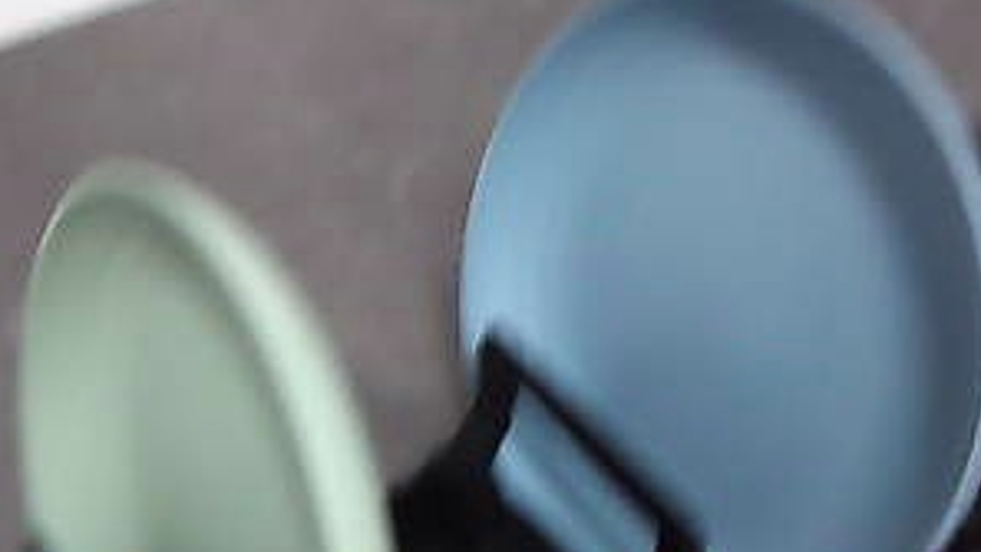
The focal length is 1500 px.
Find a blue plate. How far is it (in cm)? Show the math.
Pixel: (734, 233)
Endpoints: (568, 24), (940, 543)
Apparent size = sqrt((940 - 568)**2 + (543 - 24)**2) = 639 px
True size ~ 19.6 cm
Depth = focal length * true size / apparent size = 1500 * 19.6 / 639 = 46.0 cm
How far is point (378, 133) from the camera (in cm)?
69.8
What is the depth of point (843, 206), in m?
0.433
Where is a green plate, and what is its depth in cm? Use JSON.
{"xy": [193, 431], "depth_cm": 42.2}
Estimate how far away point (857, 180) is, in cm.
42.9
